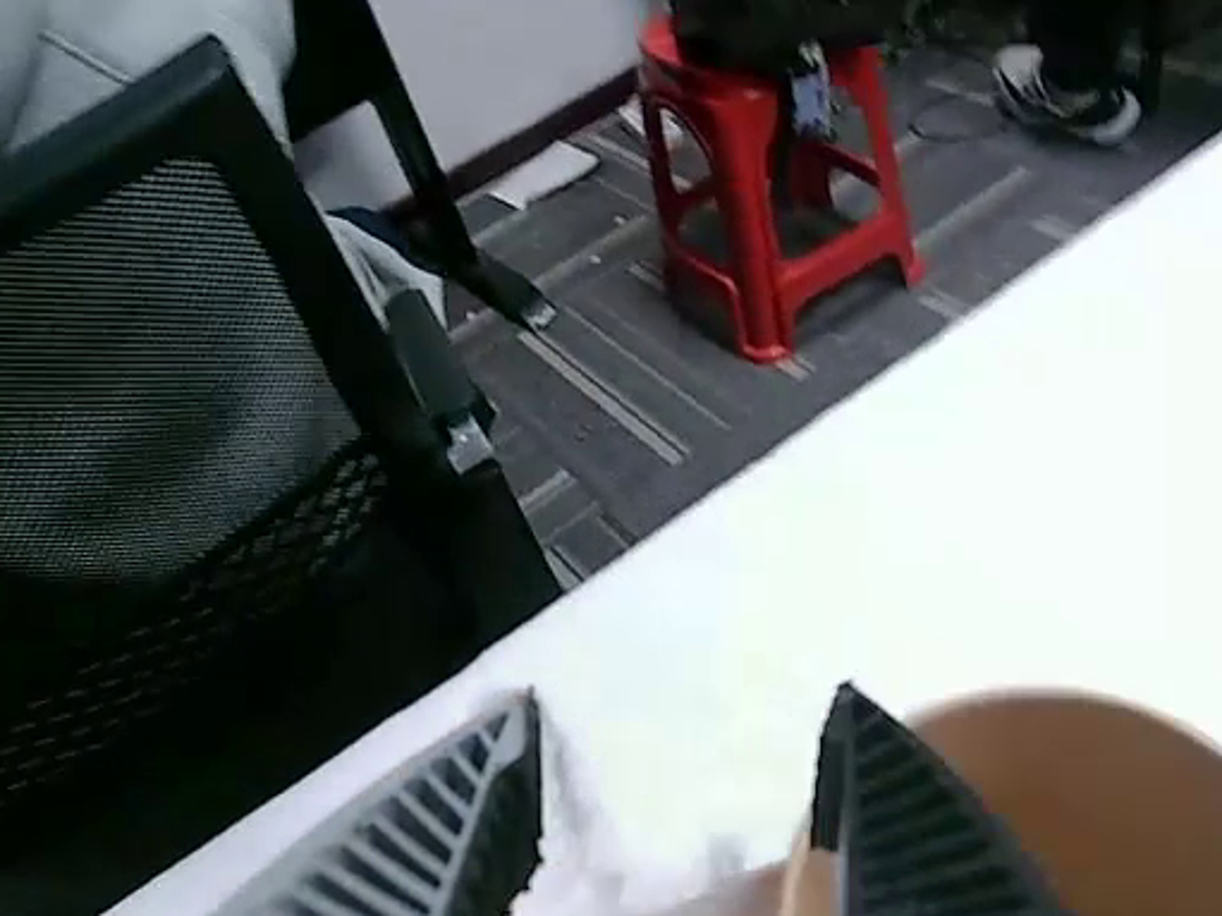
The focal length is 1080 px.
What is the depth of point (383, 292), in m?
0.96
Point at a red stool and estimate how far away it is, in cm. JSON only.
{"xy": [730, 113], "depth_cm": 137.1}
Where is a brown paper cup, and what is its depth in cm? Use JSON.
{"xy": [1170, 855], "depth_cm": 19.0}
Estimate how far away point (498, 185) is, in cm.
218.3
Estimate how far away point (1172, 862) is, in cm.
19.0
